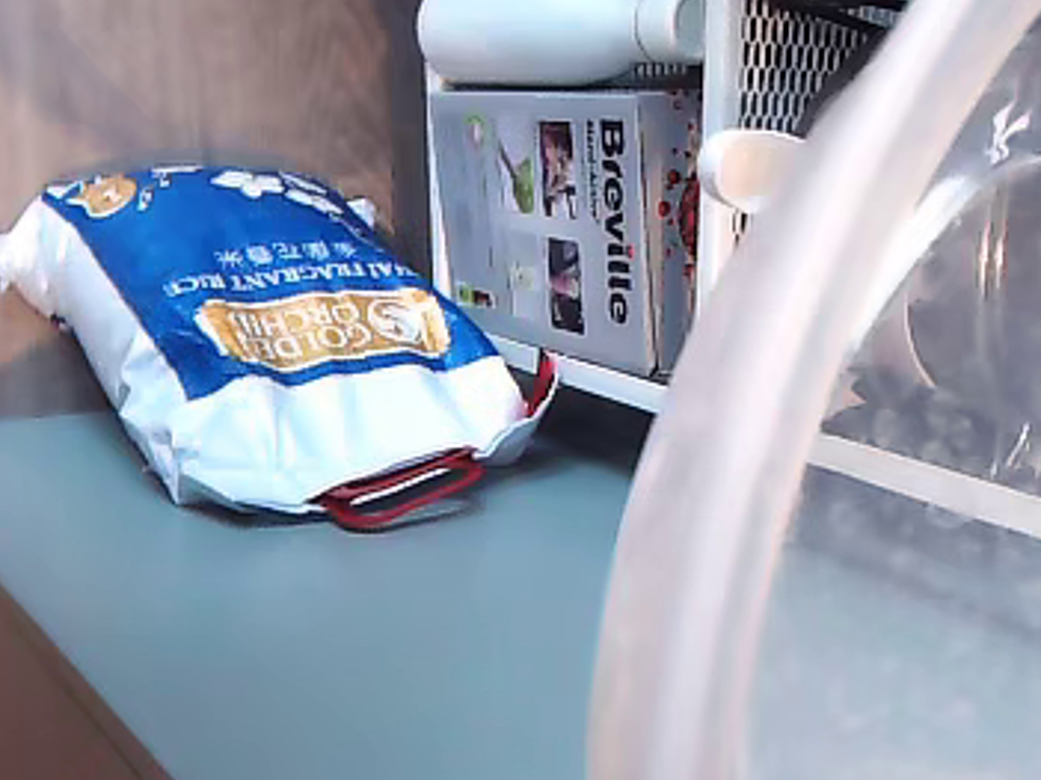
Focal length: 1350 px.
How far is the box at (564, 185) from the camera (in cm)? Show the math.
True size ≈ 16.9 cm
Endpoints: (564, 93), (564, 351)
Apparent size = 351 − 93 = 258 px
Distance = focal length × true size ÷ apparent size = 1350 × 16.9 ÷ 258 = 88.4 cm
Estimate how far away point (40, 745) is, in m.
0.75
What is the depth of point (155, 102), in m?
1.06
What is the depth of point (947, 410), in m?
0.18
